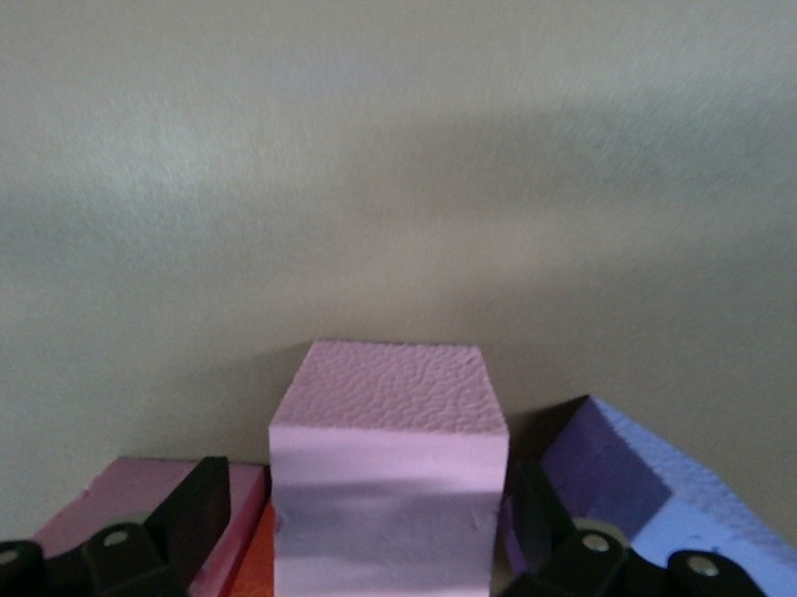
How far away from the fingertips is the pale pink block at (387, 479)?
roughly 0.048m
